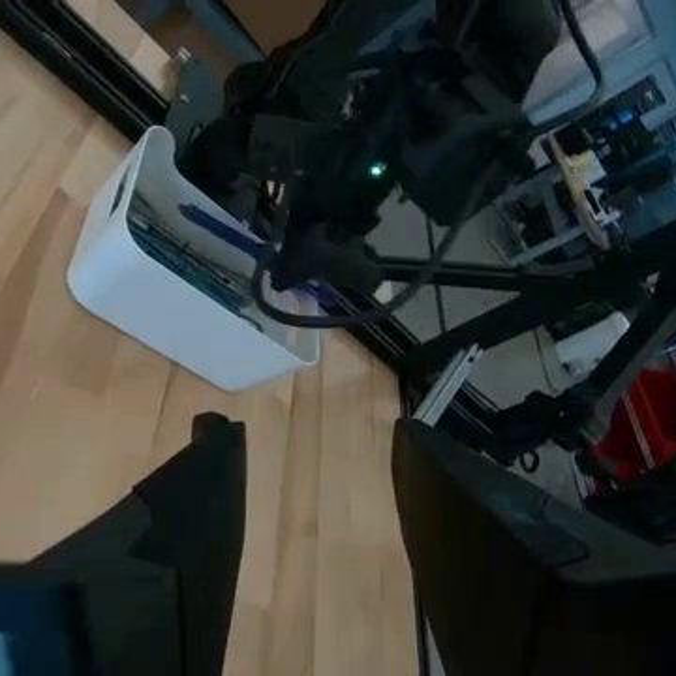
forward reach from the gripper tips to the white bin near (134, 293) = 30.7 centimetres
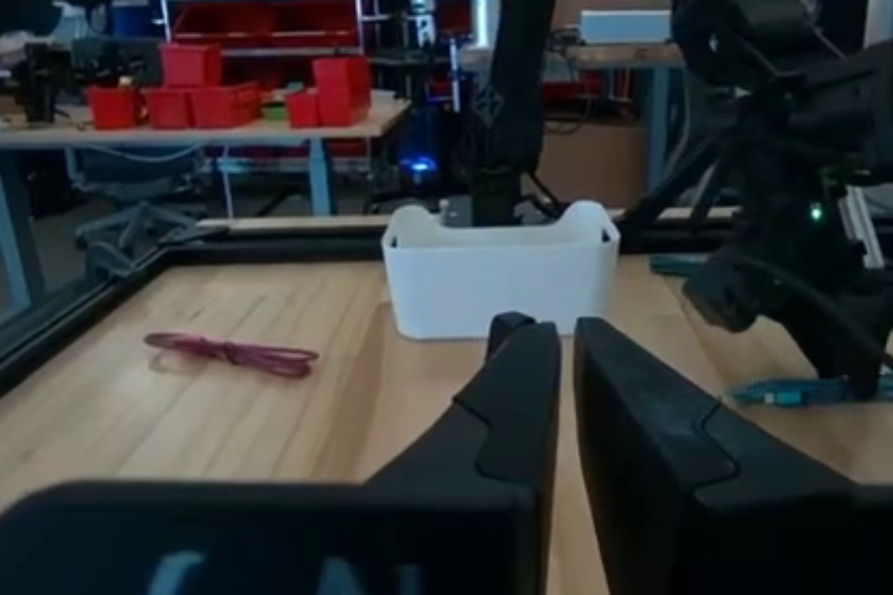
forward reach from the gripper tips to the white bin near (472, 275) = 40.9 centimetres
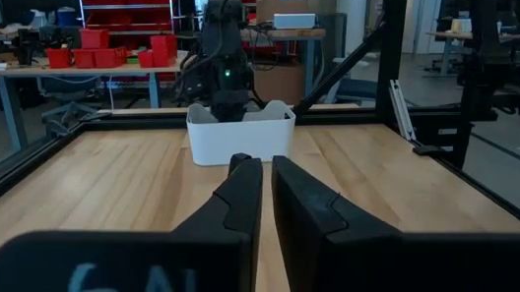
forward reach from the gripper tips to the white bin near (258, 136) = 41.7 centimetres
